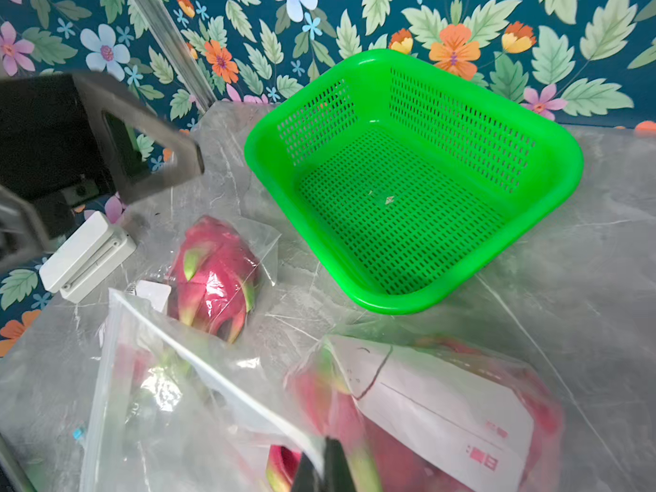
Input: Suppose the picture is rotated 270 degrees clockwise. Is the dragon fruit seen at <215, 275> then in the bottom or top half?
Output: Bottom
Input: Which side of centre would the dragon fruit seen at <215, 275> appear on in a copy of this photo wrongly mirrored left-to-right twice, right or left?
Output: Left
